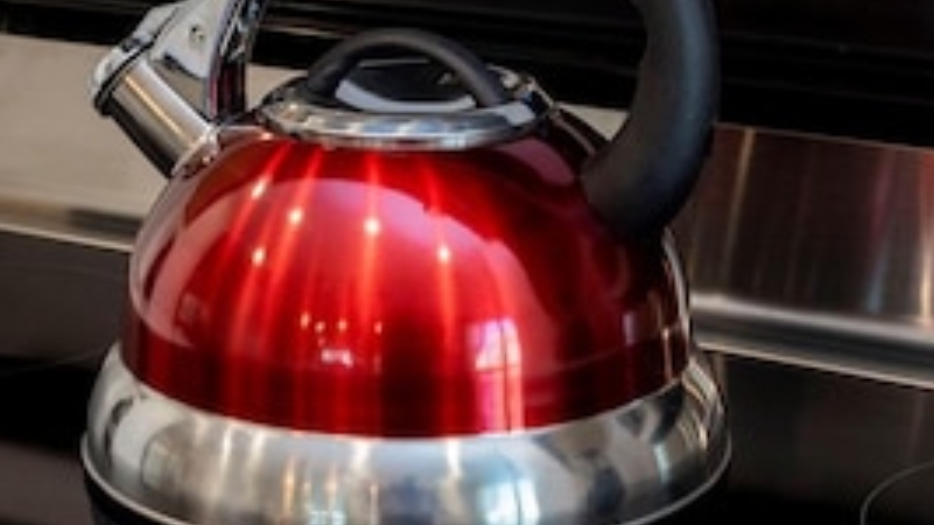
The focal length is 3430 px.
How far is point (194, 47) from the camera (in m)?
1.135
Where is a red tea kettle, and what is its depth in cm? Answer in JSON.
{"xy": [414, 246], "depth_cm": 104.7}
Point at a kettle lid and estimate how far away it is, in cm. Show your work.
Position in the image: (404, 96)
Edges: (267, 96), (550, 103)
Size in the image = √((550 − 267)² + (103 − 96)²) = 283 px
Real size ≈ 9.0 cm
Depth = focal length × real size ÷ size in the image = 3430 × 9.0 ÷ 283 = 109.1 cm
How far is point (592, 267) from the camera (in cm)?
106.4
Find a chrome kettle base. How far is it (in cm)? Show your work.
Position in the image: (404, 477)
Edges: (89, 477), (718, 477)
Size in the image = 718 − 89 = 629 px
Real size ≈ 19.4 cm
Depth = focal length × real size ÷ size in the image = 3430 × 19.4 ÷ 629 = 105.8 cm
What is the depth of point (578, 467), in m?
1.059
